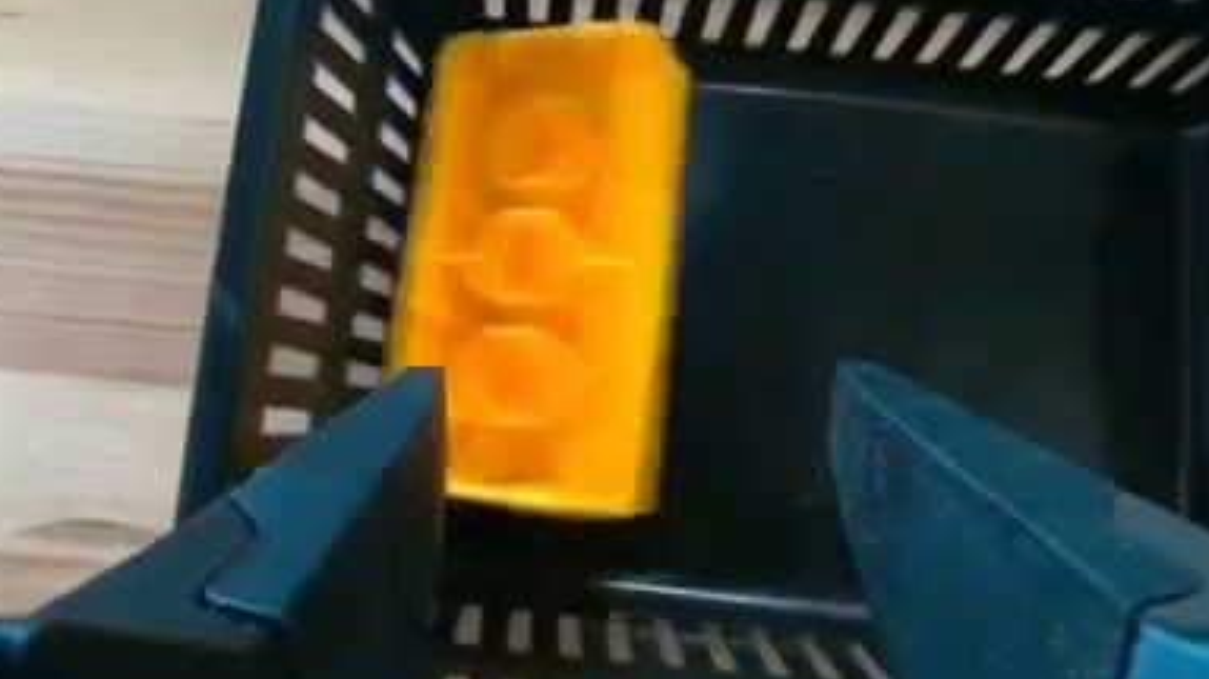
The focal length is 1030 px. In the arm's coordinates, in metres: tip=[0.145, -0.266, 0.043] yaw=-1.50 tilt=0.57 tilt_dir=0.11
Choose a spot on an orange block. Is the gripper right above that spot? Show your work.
Orange block: pixel (544, 232)
Spot straight below the gripper: (631, 418)
Gap right in the picture ≈ -0.012 m
Gap up in the picture ≈ 0.026 m
Picture right, in the arm's axes = (cos(yaw), sin(yaw)) = (cos(-1.50), sin(-1.50)) = (0.071, -0.997)
Picture up, in the arm's axes = (-sin(yaw), cos(yaw)) = (0.997, 0.071)
Move = gap right × picture right + gap up × picture up = -0.012 × (0.071, -0.997) + 0.026 × (0.997, 0.071) = (0.025, 0.014) m
Target = tip + move = (0.145, -0.266) + (0.025, 0.014) = (0.170, -0.252) m
Length of the move = √(0.025² + 0.014²) = 0.029 m
Lined up (within 0.02 m)? 0.029 ≥ 0.02, so no
